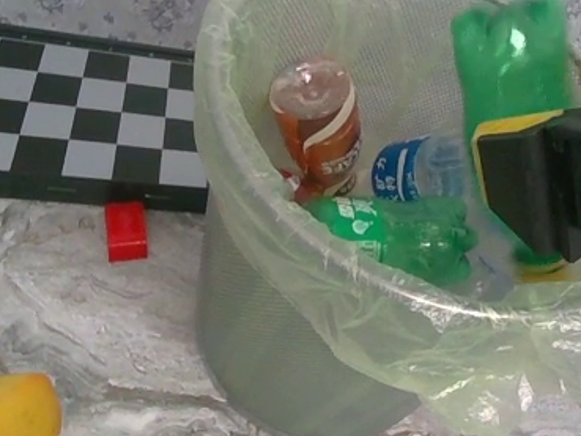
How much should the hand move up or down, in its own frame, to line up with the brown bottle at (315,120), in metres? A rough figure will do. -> 0.07 metres down
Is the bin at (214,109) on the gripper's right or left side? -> left
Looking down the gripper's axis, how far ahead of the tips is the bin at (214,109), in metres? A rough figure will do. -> 0.20 metres
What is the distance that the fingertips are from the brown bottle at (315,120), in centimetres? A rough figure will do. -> 33 centimetres
